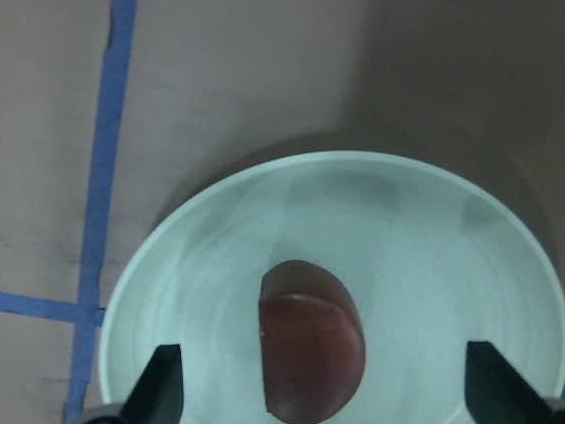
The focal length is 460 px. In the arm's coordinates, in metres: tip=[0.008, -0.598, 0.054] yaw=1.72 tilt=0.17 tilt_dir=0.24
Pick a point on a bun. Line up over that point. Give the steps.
Bun: pixel (311, 341)
Going straight down, the gripper lands at: (316, 329)
Error right in the picture ≈ -0.003 m
Error up in the picture ≈ -0.006 m
Picture right, in the arm's axes = (cos(yaw), sin(yaw)) = (cos(1.72), sin(1.72)) = (-0.149, 0.989)
Picture up, in the arm's axes = (-sin(yaw), cos(yaw)) = (-0.989, -0.149)
Move = error right · picture right + error up · picture up = -0.003 · (-0.149, 0.989) + (-0.006) · (-0.989, -0.149) = (0.006, -0.002) m
Goal = tip + move = (0.008, -0.598) + (0.006, -0.002) = (0.014, -0.600) m
Length of the move = √(0.006² + (-0.002)²) = 0.006 m
Lined up before the move (within 0.02 m)? 0.006 < 0.02, so yes
